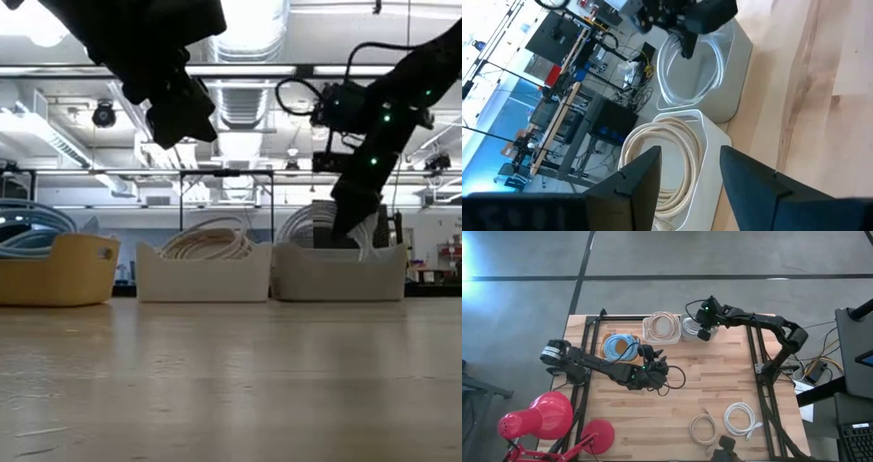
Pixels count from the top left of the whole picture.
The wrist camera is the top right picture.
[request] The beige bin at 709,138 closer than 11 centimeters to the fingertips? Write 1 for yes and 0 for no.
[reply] 0
